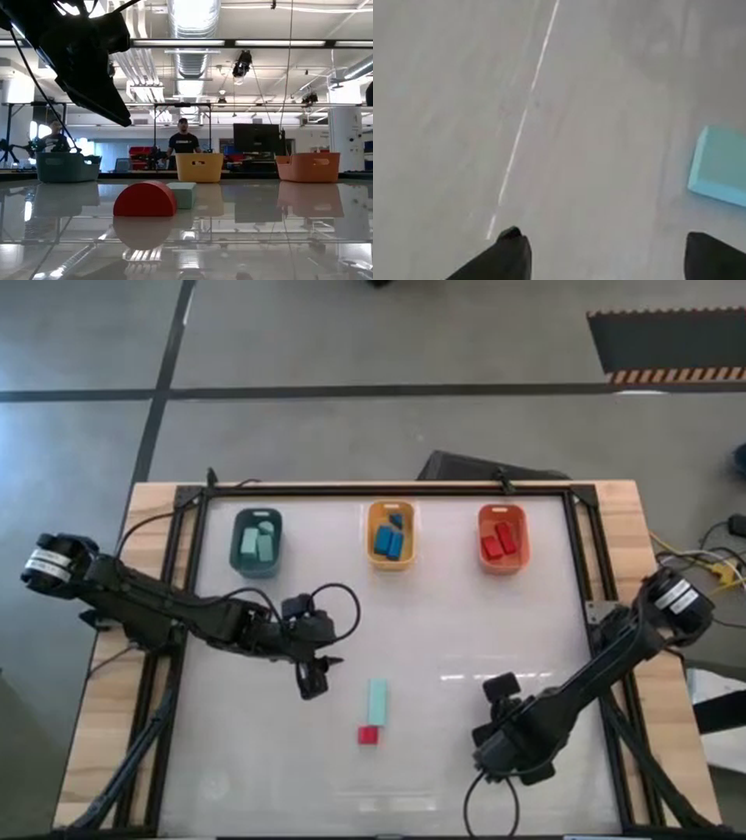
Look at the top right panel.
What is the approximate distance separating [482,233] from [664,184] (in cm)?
8.7

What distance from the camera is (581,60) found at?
0.787 ft

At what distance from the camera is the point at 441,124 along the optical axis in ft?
0.726

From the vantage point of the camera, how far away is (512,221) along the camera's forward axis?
20.1 centimetres

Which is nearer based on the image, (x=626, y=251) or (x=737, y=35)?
(x=626, y=251)

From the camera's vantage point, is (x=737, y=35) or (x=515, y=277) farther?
(x=737, y=35)

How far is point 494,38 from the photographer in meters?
0.245

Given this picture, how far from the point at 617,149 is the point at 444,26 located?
0.114 meters

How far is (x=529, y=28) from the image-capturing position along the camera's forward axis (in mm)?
248

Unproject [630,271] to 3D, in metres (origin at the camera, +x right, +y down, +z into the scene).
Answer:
(0.031, 0.057, 0.193)

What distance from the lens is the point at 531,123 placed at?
0.223m

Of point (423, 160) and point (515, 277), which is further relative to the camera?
point (423, 160)

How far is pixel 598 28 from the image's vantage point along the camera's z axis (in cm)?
24.9

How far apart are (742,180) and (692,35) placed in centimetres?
9.2

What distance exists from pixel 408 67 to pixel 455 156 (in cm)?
5.7

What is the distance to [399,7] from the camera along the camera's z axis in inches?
9.92

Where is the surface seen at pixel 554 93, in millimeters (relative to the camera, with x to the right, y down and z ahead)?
(-2, -23, 231)

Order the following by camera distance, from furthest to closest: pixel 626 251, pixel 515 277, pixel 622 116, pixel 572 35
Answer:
pixel 572 35, pixel 622 116, pixel 626 251, pixel 515 277

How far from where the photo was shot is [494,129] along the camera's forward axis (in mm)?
221

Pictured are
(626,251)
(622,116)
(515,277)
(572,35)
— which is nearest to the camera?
(515,277)

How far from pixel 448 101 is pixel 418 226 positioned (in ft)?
0.212

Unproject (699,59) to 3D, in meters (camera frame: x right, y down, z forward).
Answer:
(0.075, -0.043, 0.243)

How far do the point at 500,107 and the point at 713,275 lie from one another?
15.8 cm
